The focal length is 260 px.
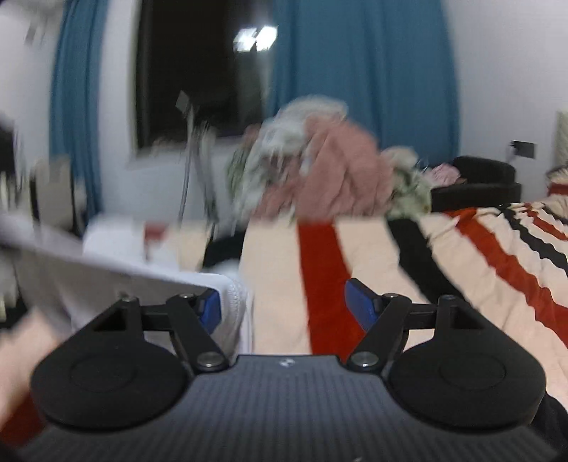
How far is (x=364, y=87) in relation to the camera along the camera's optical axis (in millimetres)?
1577

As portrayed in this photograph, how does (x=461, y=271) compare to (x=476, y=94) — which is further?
(x=476, y=94)

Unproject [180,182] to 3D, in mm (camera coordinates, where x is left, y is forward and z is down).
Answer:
(730, 1663, -251)

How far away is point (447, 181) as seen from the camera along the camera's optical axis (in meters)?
1.348

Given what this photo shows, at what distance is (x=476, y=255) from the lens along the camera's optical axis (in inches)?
18.12

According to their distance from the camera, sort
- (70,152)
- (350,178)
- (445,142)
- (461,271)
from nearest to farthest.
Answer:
(461,271) < (350,178) < (70,152) < (445,142)

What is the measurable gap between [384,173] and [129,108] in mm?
1714

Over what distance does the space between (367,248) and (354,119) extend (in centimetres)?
134.5

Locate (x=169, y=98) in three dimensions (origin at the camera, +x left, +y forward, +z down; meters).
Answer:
(0.861, 1.621, -0.872)

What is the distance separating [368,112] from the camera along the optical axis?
1.630m

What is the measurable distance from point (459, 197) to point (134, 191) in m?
2.006

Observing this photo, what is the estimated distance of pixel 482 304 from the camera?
330 mm

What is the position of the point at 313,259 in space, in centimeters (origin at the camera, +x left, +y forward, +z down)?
(-4.8, 51.1, 7.8)

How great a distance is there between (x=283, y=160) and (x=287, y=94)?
61.0 centimetres

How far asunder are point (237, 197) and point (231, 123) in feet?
2.177

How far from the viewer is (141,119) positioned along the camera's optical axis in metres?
1.621

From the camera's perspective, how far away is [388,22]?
1428mm

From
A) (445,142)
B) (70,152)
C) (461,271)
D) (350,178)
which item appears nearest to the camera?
(461,271)

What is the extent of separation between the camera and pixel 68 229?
1101mm

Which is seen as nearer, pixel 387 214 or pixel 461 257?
pixel 461 257

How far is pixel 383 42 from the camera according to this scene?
1.471 metres

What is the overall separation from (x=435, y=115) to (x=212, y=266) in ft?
6.333

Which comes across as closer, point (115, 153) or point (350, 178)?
point (350, 178)
